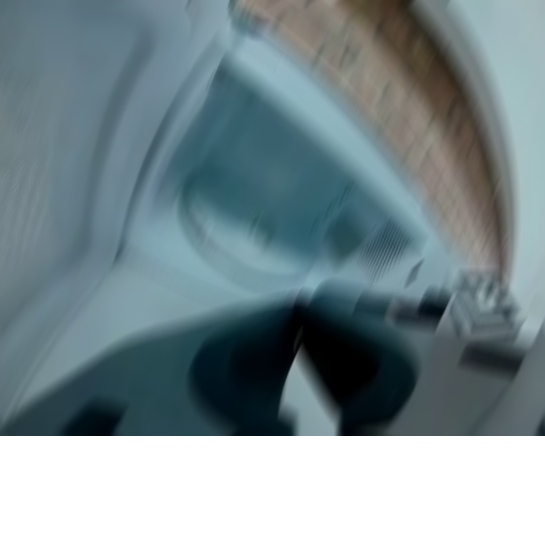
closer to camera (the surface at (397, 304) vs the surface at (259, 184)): the surface at (397, 304)
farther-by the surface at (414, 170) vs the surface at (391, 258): 241 mm
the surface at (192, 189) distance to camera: 298 mm
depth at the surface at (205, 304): 238 mm
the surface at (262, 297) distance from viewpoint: 266 mm
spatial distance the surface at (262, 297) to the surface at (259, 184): 232 mm
